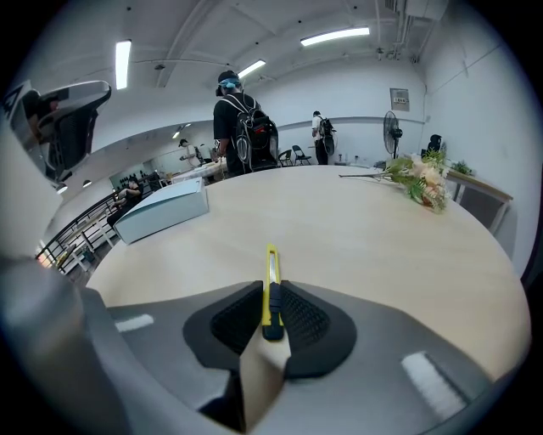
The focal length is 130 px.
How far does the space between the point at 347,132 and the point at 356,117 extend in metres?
0.519

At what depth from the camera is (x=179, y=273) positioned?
14.4 centimetres

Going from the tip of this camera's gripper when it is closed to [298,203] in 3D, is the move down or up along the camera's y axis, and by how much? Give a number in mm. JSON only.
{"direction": "up", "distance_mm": 83}

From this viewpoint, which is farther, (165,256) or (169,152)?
(169,152)

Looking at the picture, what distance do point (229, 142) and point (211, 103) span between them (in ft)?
14.127

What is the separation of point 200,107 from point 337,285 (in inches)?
203.23

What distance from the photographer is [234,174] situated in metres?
0.999

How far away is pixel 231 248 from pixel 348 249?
0.520 feet

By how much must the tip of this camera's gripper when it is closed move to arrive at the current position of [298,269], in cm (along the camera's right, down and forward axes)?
(3.7, 0.5, 2.7)

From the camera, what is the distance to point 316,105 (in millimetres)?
2985

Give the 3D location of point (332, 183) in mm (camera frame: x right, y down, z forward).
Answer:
(183, -99, 352)

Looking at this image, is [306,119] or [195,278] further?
[306,119]

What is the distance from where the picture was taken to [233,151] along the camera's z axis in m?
0.940

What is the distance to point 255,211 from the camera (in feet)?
0.886

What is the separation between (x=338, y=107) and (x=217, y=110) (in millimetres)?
3755

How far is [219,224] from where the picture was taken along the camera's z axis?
0.790 ft

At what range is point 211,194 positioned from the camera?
43.9 centimetres

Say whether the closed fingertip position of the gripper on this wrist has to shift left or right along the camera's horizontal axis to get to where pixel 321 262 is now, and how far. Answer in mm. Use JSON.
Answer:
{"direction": "right", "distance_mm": 66}

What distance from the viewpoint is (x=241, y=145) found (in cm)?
82.9

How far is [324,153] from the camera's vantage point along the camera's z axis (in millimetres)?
2926

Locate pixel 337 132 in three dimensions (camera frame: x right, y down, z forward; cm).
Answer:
(199.4, -252.2, 317.5)

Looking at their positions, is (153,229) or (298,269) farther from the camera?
(153,229)

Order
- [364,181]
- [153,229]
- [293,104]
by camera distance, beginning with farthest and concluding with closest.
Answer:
[293,104], [364,181], [153,229]

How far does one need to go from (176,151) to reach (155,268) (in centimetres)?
770.4

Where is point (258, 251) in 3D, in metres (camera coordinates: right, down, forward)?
(-0.017, 0.045, 0.168)

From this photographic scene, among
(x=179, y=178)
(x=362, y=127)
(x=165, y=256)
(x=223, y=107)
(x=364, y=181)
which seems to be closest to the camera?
(x=165, y=256)

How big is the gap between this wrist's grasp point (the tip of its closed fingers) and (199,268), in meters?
0.098
